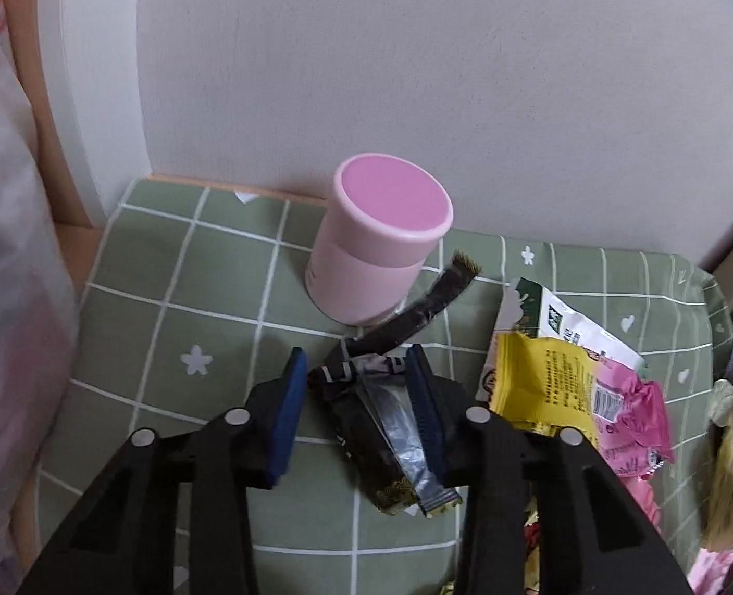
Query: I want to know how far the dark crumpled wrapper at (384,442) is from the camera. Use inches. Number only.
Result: 4.3
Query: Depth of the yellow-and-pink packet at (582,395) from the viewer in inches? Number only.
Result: 4.6
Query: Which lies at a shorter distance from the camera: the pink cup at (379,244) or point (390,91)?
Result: pink cup at (379,244)
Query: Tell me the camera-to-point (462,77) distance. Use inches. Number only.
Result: 5.0
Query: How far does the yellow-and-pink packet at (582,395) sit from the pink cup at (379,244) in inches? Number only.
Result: 4.5
